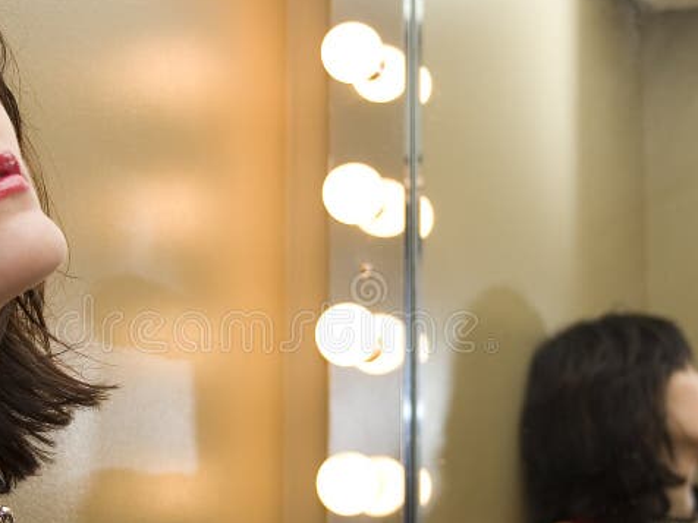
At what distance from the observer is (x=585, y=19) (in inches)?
57.9

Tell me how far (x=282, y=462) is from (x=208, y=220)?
323 mm

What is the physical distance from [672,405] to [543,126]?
35 cm

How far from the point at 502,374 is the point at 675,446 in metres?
0.21

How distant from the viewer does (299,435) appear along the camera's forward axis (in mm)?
1517

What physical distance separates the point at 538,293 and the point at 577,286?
45 mm

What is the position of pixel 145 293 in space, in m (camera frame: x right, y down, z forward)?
(-0.20, 0.03, 1.26)

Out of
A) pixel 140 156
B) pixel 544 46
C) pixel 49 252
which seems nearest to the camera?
pixel 49 252

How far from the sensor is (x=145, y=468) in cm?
125

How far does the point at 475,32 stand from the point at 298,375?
460 mm

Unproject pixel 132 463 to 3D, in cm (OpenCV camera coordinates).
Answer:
(-21, 20, 123)

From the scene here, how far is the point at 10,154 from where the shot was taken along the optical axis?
0.72 meters

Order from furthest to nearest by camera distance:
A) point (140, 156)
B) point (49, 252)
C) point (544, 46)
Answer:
point (544, 46) → point (140, 156) → point (49, 252)

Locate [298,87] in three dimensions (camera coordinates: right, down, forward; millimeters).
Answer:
(-62, -213, 1565)

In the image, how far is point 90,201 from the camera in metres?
1.18

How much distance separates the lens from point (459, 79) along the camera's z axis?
153 cm

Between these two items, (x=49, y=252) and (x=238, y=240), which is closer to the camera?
(x=49, y=252)

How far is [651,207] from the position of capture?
144 cm

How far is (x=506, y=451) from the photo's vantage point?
1.48m

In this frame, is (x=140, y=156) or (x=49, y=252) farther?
(x=140, y=156)

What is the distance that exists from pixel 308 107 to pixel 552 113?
0.29 metres

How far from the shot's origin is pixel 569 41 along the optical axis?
1475mm

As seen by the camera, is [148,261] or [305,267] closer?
[148,261]
